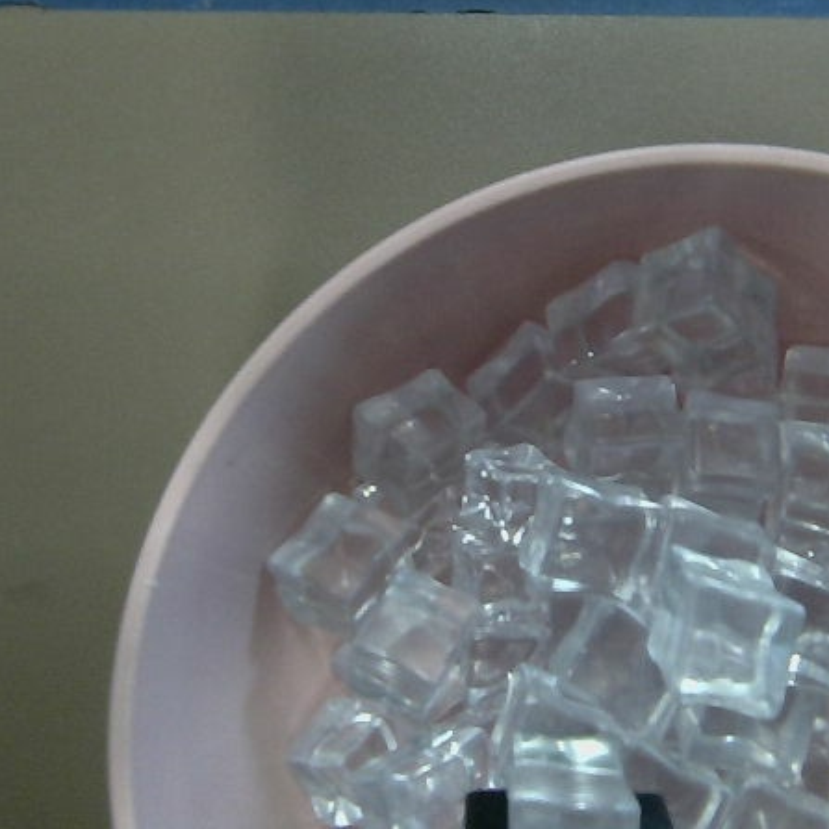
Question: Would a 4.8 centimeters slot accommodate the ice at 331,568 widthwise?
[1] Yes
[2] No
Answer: 1

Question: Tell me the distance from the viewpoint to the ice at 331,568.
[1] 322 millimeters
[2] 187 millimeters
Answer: 2

